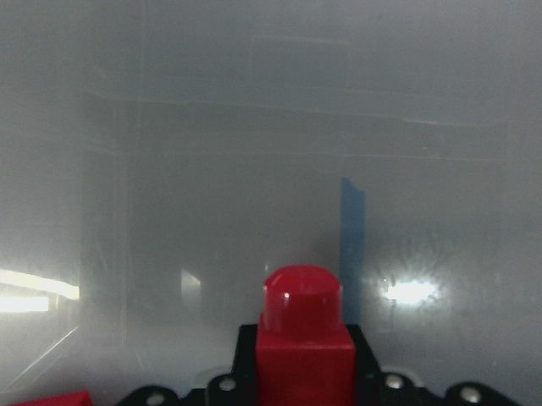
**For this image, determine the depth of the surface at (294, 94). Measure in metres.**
Around 0.155 metres.

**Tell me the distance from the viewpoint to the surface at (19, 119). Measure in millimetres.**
Around 153 millimetres.

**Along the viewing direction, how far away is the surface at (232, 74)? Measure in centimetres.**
Around 15.4 centimetres.

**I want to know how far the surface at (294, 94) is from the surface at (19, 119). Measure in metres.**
Around 0.109 metres.

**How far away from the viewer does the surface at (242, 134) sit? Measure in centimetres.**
Around 15.6 centimetres.

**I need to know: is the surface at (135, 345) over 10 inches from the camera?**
Nope.

